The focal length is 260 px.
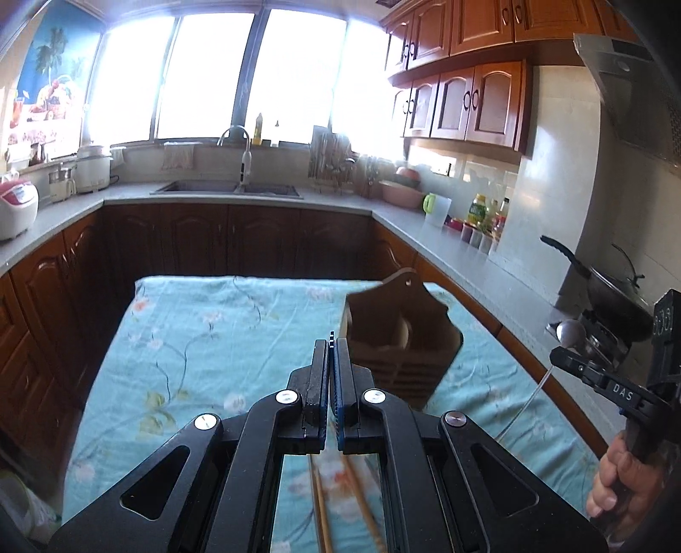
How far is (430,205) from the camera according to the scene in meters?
1.24

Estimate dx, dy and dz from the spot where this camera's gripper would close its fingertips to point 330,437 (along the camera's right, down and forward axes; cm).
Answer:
(0.3, 15.9, 15.0)

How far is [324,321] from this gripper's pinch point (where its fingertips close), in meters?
0.37

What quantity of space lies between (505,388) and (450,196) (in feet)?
4.50

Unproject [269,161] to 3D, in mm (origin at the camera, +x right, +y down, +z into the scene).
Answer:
(-373, -753, 1540)

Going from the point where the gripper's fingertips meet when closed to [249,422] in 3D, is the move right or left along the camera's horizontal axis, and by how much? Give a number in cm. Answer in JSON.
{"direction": "left", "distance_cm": 2.2}

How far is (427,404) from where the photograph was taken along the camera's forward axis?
1.133 feet

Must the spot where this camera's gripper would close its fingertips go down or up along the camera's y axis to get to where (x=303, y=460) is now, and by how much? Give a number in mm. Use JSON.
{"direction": "down", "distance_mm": 171}

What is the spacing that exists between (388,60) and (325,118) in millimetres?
659

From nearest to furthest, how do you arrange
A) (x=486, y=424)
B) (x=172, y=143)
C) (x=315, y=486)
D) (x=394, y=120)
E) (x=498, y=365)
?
(x=315, y=486), (x=486, y=424), (x=498, y=365), (x=172, y=143), (x=394, y=120)

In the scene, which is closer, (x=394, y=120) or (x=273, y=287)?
(x=273, y=287)

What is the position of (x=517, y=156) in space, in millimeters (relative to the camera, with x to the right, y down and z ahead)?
(769, -499, 773)

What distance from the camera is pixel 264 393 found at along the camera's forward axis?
325mm

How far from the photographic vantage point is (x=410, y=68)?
1.09 meters

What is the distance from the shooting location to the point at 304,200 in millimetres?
1271

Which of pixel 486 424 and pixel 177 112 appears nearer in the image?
pixel 486 424

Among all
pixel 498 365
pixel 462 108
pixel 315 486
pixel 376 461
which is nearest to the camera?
pixel 315 486

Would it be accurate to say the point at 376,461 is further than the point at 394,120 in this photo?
No

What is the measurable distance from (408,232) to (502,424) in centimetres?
85.1

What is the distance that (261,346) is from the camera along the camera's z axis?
408 mm

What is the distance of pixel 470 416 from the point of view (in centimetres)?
32.3

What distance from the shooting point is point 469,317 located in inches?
23.37

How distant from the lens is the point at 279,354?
15.75 inches

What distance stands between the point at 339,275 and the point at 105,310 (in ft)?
4.42

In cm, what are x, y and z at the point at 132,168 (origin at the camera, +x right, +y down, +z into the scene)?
(-132.7, -75.5, 130.0)

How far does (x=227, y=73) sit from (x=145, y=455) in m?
2.08

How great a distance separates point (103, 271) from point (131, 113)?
1.24 meters
